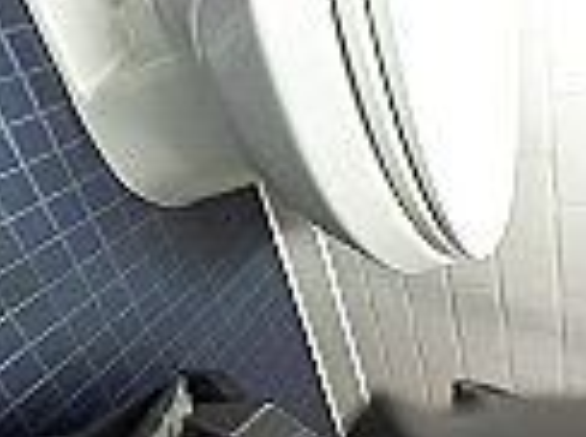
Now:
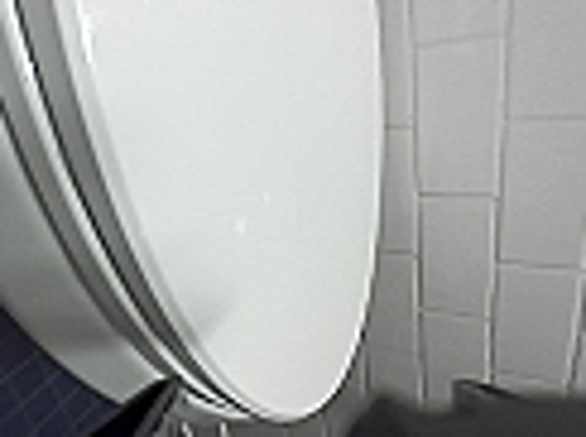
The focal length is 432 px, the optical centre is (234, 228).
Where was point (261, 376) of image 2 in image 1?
[452, 204]
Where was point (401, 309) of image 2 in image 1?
[535, 211]
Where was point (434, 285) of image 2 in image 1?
[569, 182]
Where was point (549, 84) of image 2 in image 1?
out of view
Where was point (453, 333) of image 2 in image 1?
out of view
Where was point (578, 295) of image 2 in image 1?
out of view
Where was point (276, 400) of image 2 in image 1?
[461, 228]
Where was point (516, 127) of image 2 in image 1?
out of view
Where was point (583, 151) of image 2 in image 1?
out of view
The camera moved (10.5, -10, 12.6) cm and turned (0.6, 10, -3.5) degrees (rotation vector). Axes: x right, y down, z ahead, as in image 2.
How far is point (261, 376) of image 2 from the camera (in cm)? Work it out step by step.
In image 1: (452, 204)
Lens distortion: small
Corrected for the turn = (452, 204) rotated by (-0.6, -10, 3.5) degrees = (365, 220)
Shift in y = 220 − 376 = -156 px
Pixels from centre = 220 − 228 = -8 px
Depth = (focal length × move down − pixels from centre × move ahead) ÷ shift = (432 × (-10) − (-8) × 12.6) ÷ (-156) = (-4320 − (-100.8)) ÷ (-156) = -4219.2 ÷ (-156) = 27.0 cm
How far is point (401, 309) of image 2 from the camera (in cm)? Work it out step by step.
In image 1: (535, 211)
Lens distortion: small
Corrected for the turn = (535, 211) rotated by (-0.6, -10, 3.5) degrees = (435, 231)
Shift in y = 231 − 309 = -78 px
Pixels from centre = 231 − 228 = 3 px
Depth = (focal length × move down − pixels from centre × move ahead) ÷ shift = (432 × (-10) − 3 × 12.6) ÷ (-78) = (-4320 − 37.8) ÷ (-78) = -4357.8 ÷ (-78) = 55.9 cm
